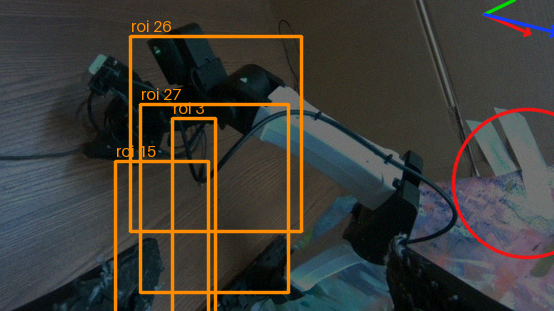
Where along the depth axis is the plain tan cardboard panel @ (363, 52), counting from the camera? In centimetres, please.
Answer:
87.9 centimetres.
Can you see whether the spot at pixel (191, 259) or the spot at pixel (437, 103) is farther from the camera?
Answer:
The spot at pixel (437, 103).
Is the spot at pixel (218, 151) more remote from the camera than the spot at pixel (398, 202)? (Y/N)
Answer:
Y.
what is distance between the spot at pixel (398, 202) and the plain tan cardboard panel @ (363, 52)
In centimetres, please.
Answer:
70.6 centimetres.
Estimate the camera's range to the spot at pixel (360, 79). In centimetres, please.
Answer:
91.2 centimetres.
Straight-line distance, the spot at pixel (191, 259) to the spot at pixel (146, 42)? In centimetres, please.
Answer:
45.7 centimetres.
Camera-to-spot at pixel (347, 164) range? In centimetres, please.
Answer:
32.1 centimetres.
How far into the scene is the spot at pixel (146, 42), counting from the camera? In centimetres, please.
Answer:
58.6 centimetres.
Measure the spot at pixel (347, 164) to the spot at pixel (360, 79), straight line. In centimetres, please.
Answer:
67.2 centimetres.
